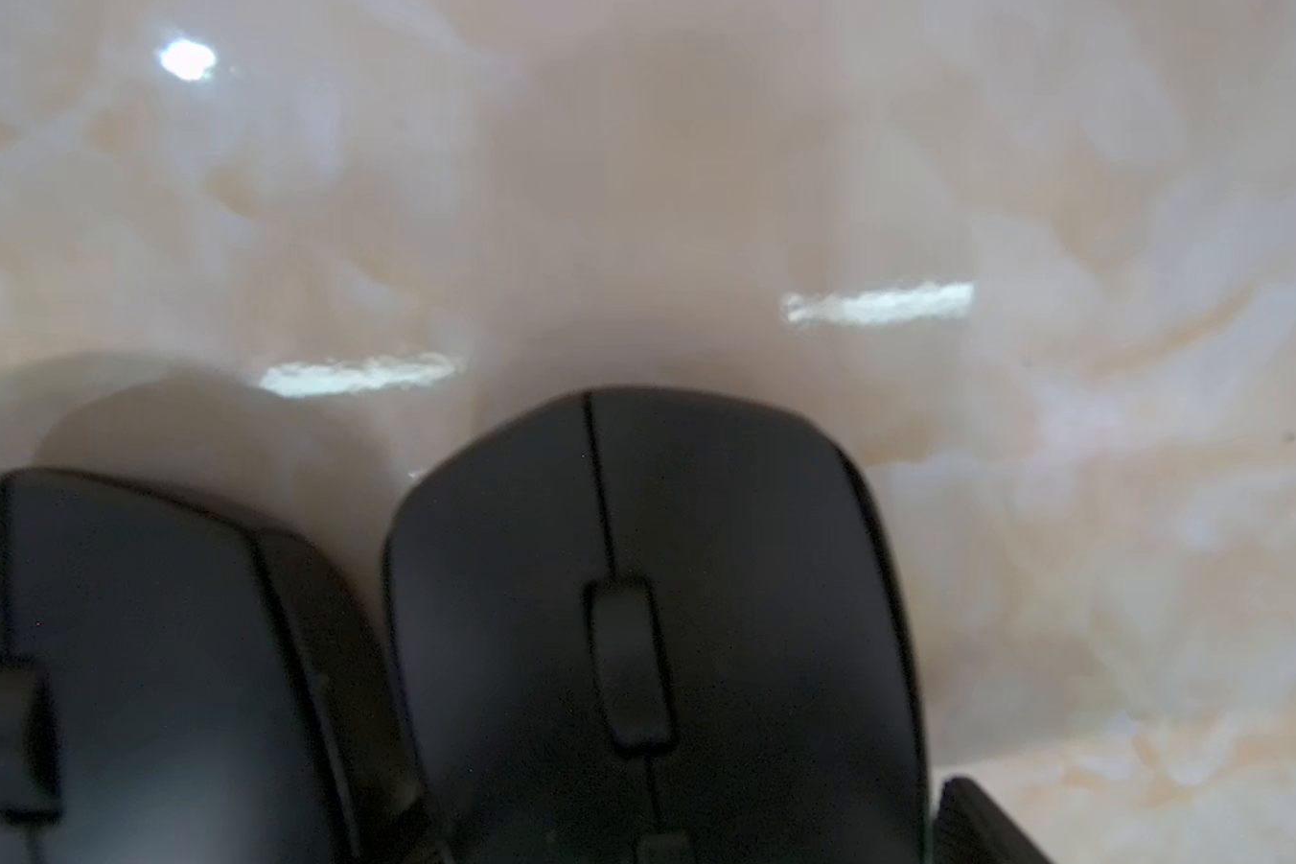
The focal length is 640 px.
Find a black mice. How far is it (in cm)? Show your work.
Location: (653, 654)
Opposite edges: (422, 770), (915, 686)
Span in pixels = sqrt((915 - 422)^2 + (770 - 686)^2) = 500 px
True span: about 5.3 cm
Distance from the camera = focal length * true span / span in pixels = 640 * 5.3 / 500 = 6.8 cm
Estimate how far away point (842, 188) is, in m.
0.066
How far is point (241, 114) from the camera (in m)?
0.062
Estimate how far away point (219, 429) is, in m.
0.077
